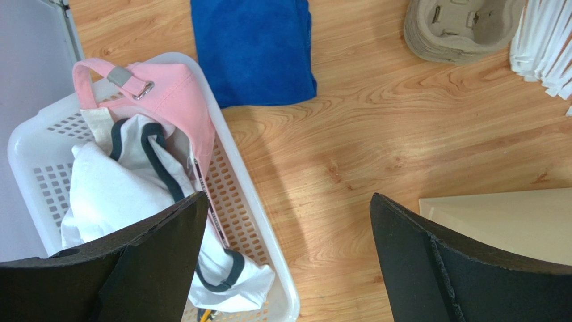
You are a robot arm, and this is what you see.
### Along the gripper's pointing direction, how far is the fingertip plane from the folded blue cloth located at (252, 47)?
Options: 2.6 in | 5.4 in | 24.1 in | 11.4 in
11.4 in

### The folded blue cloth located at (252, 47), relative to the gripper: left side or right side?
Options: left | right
left

